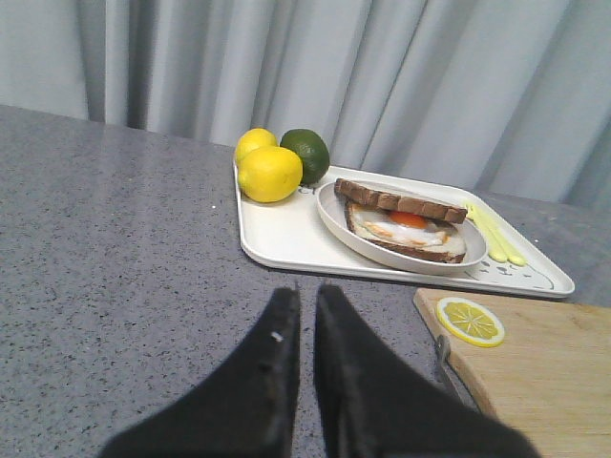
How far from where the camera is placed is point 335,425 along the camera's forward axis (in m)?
0.08

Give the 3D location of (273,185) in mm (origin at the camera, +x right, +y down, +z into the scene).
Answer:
(-37, -25, 522)

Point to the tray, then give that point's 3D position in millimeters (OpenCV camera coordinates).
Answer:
(287, 239), at (-19, 34, 487)

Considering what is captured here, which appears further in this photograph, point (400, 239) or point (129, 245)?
point (400, 239)

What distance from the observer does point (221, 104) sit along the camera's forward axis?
26.66 inches

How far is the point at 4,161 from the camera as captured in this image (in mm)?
492

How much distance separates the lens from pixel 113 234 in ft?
1.38

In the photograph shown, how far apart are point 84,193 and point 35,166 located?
2.85 inches

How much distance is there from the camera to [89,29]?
61.2 centimetres

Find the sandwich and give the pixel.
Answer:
(406, 222)

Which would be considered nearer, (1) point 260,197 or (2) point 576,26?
(1) point 260,197

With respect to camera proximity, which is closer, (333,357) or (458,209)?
(333,357)

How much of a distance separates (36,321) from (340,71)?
49.9cm

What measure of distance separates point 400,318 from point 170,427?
0.38 meters

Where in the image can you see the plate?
[334, 215]

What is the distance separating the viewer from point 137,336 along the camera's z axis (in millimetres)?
321

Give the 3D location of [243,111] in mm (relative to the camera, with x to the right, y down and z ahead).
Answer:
(-91, -141, 683)

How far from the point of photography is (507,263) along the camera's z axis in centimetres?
56.6

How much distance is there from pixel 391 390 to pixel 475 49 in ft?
2.47

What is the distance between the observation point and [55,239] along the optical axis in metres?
0.39
